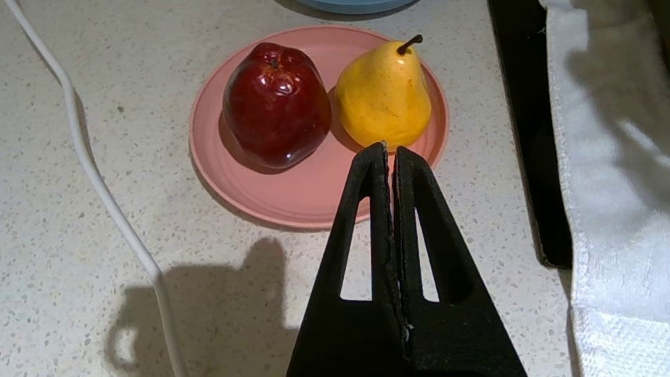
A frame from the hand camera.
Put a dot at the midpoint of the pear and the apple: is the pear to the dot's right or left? right
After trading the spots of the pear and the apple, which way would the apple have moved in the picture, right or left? right
